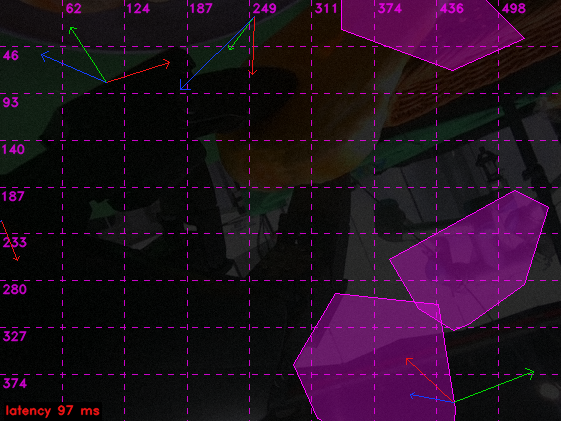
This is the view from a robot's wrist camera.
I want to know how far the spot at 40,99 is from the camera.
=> 21.4 cm
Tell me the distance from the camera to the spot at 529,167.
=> 76.3 cm
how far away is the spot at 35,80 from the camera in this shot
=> 19.5 cm
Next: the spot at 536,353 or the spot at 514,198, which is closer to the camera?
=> The spot at 514,198
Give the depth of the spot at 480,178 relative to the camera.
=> 142.7 cm
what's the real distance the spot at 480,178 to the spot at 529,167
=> 71.9 cm
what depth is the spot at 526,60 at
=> 34.1 cm
